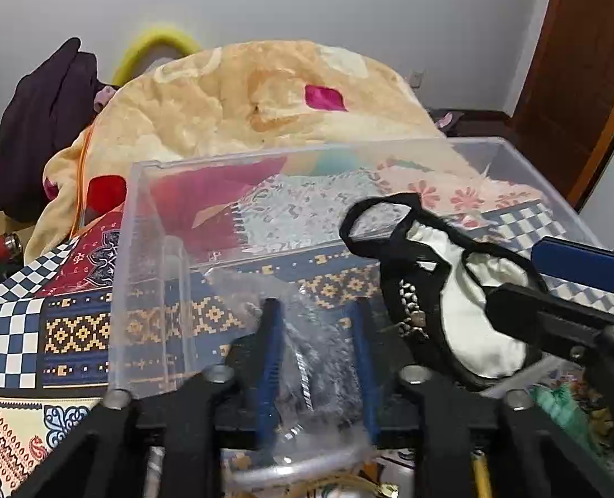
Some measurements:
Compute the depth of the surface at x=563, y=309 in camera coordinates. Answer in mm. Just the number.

88

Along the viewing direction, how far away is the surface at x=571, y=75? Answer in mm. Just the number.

1365

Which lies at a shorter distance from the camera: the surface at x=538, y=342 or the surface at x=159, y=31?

surface at x=538, y=342

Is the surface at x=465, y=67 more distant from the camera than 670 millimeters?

Yes.

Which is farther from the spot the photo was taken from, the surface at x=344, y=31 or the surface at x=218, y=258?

surface at x=344, y=31

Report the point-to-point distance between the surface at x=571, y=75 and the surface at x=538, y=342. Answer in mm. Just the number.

2190

